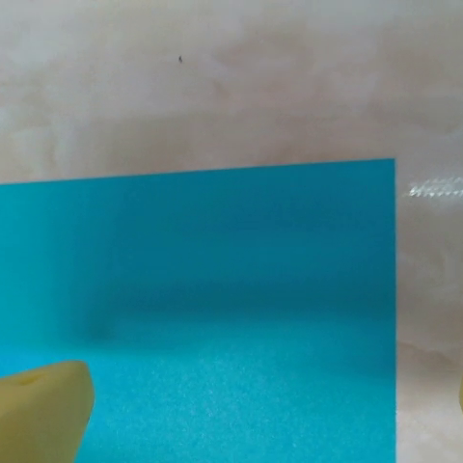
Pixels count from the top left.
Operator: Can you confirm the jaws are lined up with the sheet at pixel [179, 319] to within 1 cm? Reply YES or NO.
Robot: NO
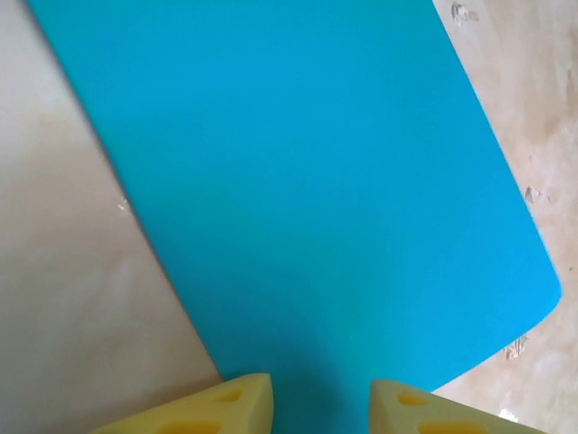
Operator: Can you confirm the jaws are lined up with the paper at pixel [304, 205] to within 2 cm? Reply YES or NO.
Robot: NO
